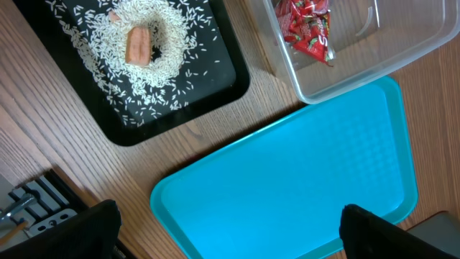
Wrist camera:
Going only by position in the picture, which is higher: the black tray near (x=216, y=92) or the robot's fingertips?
the black tray near (x=216, y=92)
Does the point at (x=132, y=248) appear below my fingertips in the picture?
yes
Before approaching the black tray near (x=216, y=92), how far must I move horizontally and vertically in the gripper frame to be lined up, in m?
0.019 metres left, 0.021 metres down
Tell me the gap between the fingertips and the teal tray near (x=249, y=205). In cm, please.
31.0 centimetres
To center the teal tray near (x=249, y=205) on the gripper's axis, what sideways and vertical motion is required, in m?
0.031 metres right, 0.212 metres down
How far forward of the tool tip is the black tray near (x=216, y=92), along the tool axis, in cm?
23.4 centimetres
